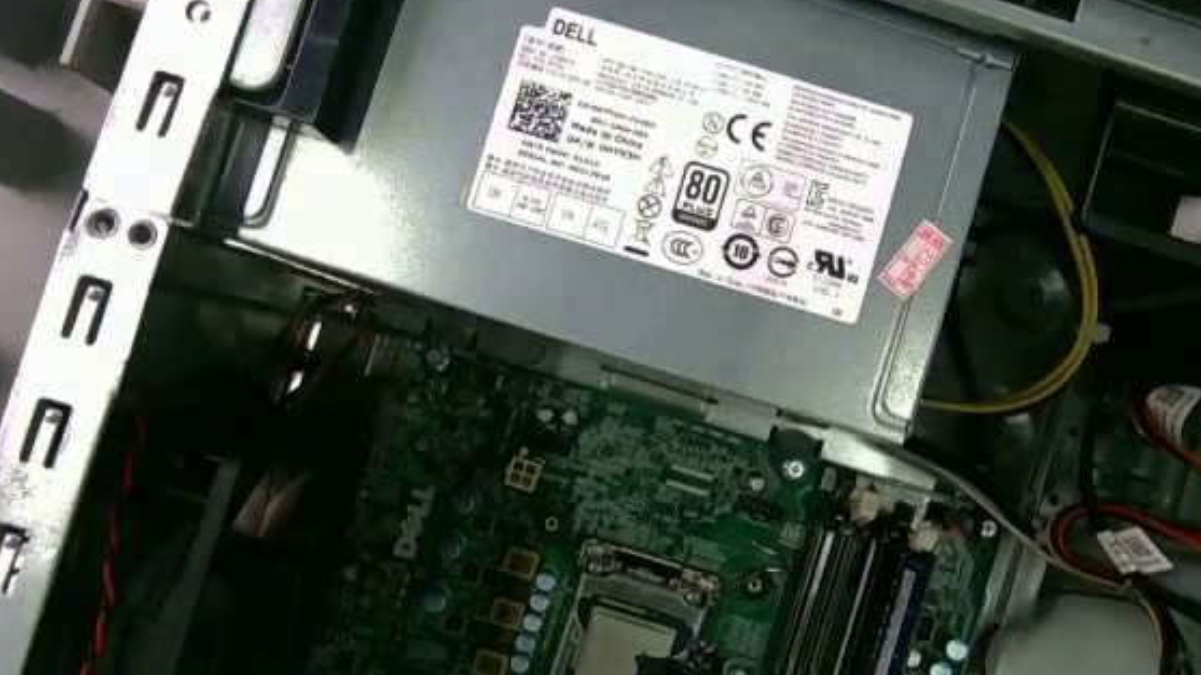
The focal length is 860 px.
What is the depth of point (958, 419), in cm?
31.5
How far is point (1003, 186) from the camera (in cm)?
28.9
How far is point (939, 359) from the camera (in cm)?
31.6
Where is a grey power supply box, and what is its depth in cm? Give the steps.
Pixel: (697, 164)
Edges: (383, 65), (959, 252)
Apparent size = √((959 - 383)² + (252 - 65)²) = 606 px
True size ≈ 11.6 cm
Distance from the camera = focal length × true size / apparent size = 860 × 11.6 / 606 = 16.5 cm
